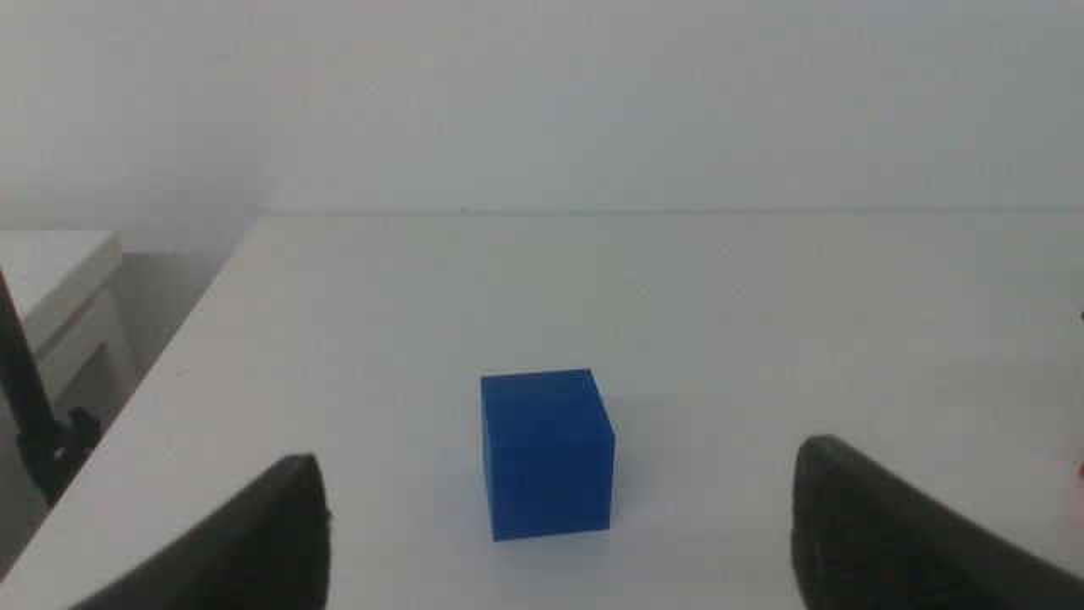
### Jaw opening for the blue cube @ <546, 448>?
5.3 cm

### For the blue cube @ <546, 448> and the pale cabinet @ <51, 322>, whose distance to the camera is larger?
The pale cabinet

